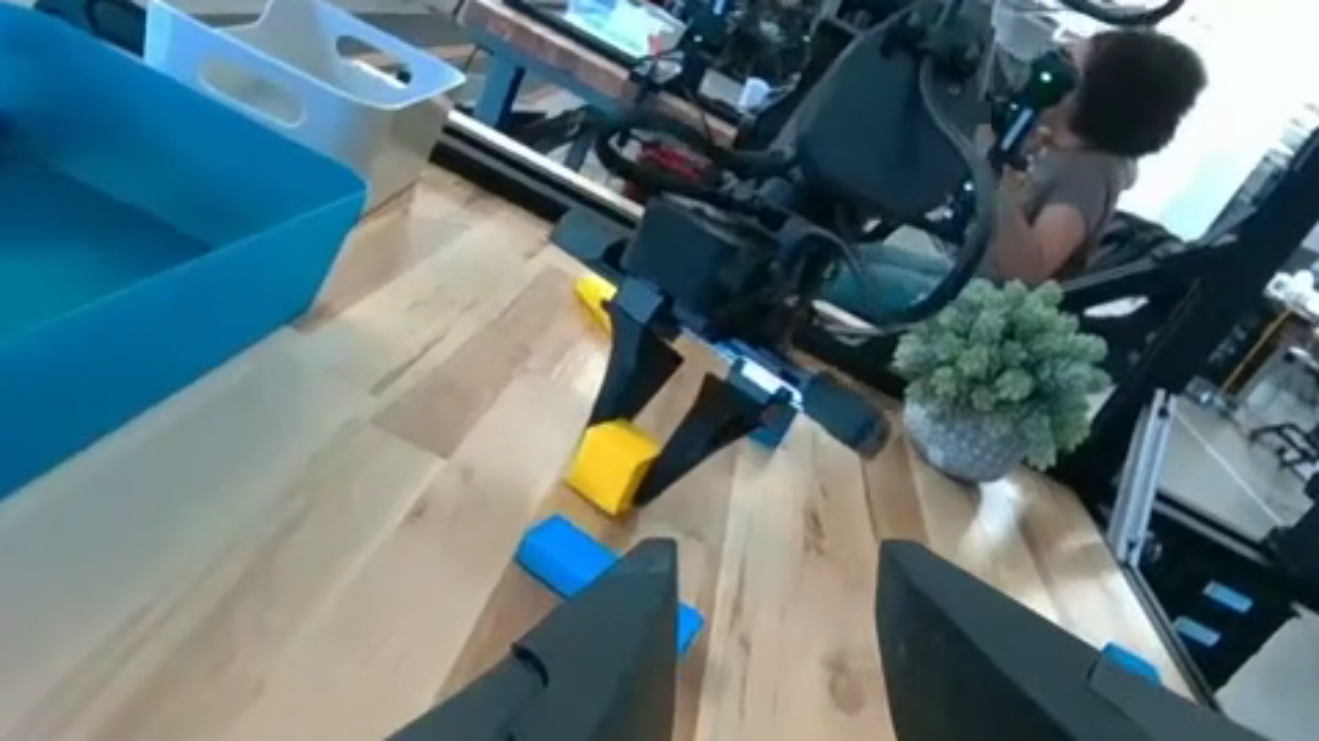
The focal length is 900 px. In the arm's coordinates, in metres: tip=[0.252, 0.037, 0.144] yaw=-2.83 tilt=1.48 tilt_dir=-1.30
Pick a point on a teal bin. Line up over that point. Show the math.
Teal bin: pixel (83, 230)
Spot straight below the gripper: below the picture
Offset right in the picture ~ -0.254 m
Offset up in the picture ~ 0.310 m
Picture right, in the arm's axes = (cos(yaw), sin(yaw)) = (cos(-2.83), sin(-2.83)) = (-0.952, -0.307)
Picture up, in the arm's axes = (-sin(yaw), cos(yaw)) = (0.307, -0.952)
Move = offset right * picture right + offset up * picture up = -0.254 * (-0.952, -0.307) + 0.310 * (0.307, -0.952) = (0.337, -0.217) m
Goal = tip + move = (0.252, 0.037) + (0.337, -0.217) = (0.589, -0.180) m
Length of the move = sqrt(0.337**2 + (-0.217)**2) = 0.401 m
Lined up to begin with (within 0.02 m)? 0.401 >= 0.02, so no
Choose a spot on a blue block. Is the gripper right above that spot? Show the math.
Blue block: pixel (560, 555)
Spot straight below the gripper: below the picture
Offset right in the picture ~ -0.006 m
Offset up in the picture ~ 0.204 m
Picture right, in the arm's axes = (cos(yaw), sin(yaw)) = (cos(-2.83), sin(-2.83)) = (-0.952, -0.307)
Picture up, in the arm's axes = (-sin(yaw), cos(yaw)) = (0.307, -0.952)
Move = offset right * picture right + offset up * picture up = -0.006 * (-0.952, -0.307) + 0.204 * (0.307, -0.952) = (0.068, -0.192) m
Goal = tip + move = (0.252, 0.037) + (0.068, -0.192) = (0.320, -0.155) m
Length of the move = sqrt(0.068**2 + (-0.192)**2) = 0.204 m
Lined up (within 0.02 m)? 0.204 >= 0.02, so no
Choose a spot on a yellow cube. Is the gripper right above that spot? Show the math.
Yellow cube: pixel (615, 453)
Spot straight below the gripper: below the picture
Offset right in the picture ~ 0.004 m
Offset up in the picture ~ 0.272 m
Picture right, in the arm's axes = (cos(yaw), sin(yaw)) = (cos(-2.83), sin(-2.83)) = (-0.952, -0.307)
Picture up, in the arm's axes = (-sin(yaw), cos(yaw)) = (0.307, -0.952)
Move = offset right * picture right + offset up * picture up = 0.004 * (-0.952, -0.307) + 0.272 * (0.307, -0.952) = (0.080, -0.260) m
Goal = tip + move = (0.252, 0.037) + (0.080, -0.260) = (0.332, -0.223) m
Length of the move = sqrt(0.080**2 + (-0.260)**2) = 0.272 m
Lined up (within 0.02 m)? 0.272 >= 0.02, so no
